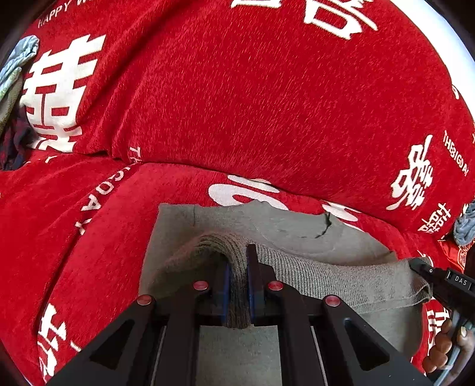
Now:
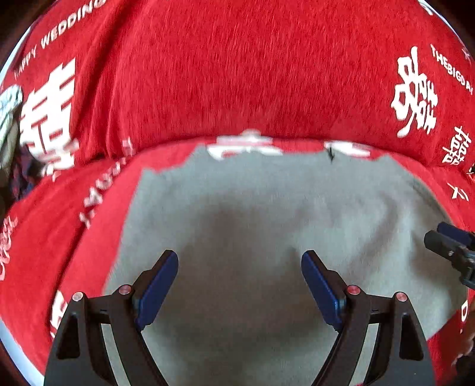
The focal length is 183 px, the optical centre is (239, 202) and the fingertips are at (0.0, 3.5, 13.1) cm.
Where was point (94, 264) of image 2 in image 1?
[91, 280]
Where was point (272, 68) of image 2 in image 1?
[308, 134]
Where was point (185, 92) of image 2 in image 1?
[217, 126]
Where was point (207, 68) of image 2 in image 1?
[249, 112]
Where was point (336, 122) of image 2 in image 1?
[340, 191]
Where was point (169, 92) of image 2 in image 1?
[202, 119]
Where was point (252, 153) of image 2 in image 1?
[263, 202]
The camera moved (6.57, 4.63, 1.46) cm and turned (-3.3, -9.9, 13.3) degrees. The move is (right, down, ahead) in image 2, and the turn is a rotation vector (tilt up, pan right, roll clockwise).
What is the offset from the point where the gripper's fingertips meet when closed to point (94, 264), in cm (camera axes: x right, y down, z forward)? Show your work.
In image 1: (91, 280)
Lens distortion: too large to triangulate
Depth ≈ 15.7 cm
Right of the camera ≈ -17.1 cm
Down from the camera ≈ 7.3 cm
From the fingertips = (right, down, depth) − fingertips = (-17.1, 7.3, 15.7) − (0.0, 3.5, 13.1) = (-17.1, 3.8, 2.6) cm
If I closed now, would that point be between the fingertips? no
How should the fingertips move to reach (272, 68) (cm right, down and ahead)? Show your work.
In image 1: (308, 134)
Lens distortion: noticeable, but triangulation still works here
With the camera's turn undone = (308, 134) rotated by (3.3, 9.9, -13.3) degrees = (328, 96)
Shift in x = 328 − 272 = 56 px
Pixels from centre = 328 − 239 = 89 px
Depth = (focal length × move right − pixels from centre × move ahead) ÷ shift = (183 × 6.57 − 89 × 1.46) ÷ 56 = (1202.31 − 129.94) ÷ 56 = 1072.37 ÷ 56 = 19.1 cm
Right of the camera ≈ 4.3 cm
Down from the camera ≈ -17.8 cm
From the fingertips = (right, down, depth) − fingertips = (4.3, -17.8, 19.1) − (0.0, 3.5, 13.1) = (4.3, -21.3, 6.0) cm
If I closed now, would that point be between the fingertips? no
